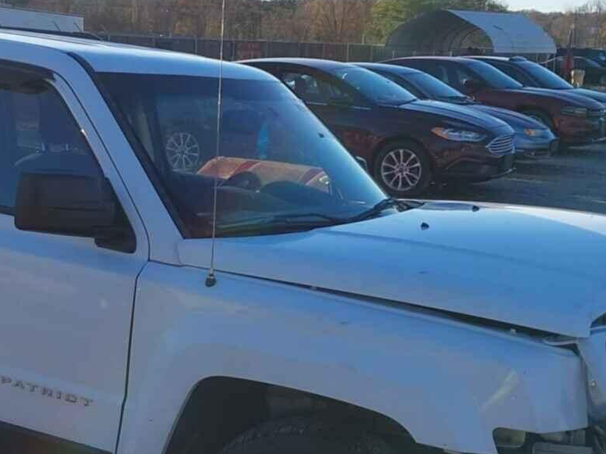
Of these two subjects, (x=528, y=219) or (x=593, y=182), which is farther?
(x=593, y=182)

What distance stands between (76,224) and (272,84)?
1.62 metres

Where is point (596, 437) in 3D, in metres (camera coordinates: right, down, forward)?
(0.93, 0.67, 3.71)

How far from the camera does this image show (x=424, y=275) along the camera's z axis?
3.58m

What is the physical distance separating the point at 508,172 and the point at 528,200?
1.51ft

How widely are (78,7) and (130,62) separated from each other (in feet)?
116

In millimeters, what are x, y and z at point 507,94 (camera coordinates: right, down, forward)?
(3566, -2316, 20504)

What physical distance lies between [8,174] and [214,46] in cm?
1976

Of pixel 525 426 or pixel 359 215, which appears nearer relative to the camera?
pixel 525 426

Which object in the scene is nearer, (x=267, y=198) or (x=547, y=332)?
(x=547, y=332)

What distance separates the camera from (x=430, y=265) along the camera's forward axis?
367 cm

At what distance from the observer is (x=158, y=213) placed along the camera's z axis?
3.91m

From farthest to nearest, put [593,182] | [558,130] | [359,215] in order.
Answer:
[558,130], [593,182], [359,215]

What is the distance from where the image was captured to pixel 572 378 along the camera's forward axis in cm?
337

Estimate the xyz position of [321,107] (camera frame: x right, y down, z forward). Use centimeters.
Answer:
(23, -156, 1502)

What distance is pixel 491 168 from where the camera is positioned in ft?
47.2

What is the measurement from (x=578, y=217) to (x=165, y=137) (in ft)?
5.79

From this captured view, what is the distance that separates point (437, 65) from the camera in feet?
71.0

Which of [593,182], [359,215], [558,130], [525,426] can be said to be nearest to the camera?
[525,426]

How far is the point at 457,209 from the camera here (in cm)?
483

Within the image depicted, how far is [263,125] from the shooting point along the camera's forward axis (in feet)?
15.6

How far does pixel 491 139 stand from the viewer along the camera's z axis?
14.5m

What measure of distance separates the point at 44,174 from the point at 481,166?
434 inches
